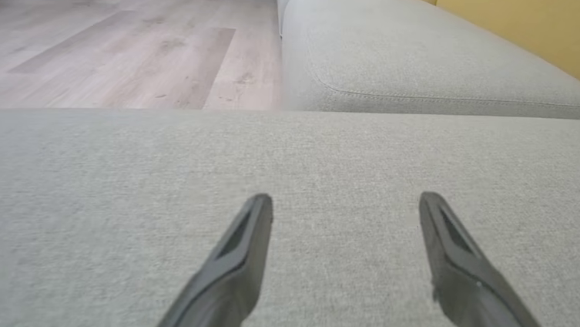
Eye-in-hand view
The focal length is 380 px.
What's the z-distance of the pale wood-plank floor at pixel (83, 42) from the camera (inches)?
I'd say 72.3 in.
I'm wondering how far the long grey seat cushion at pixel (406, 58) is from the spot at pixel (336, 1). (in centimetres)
The distance is about 53.4 cm.
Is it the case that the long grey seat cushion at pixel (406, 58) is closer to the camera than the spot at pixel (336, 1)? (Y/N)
Y
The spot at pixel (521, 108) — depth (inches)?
I'd estimate 22.1 in.
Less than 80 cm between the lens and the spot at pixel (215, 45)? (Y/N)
N
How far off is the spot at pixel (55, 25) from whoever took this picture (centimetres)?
Close to 205.8 cm.
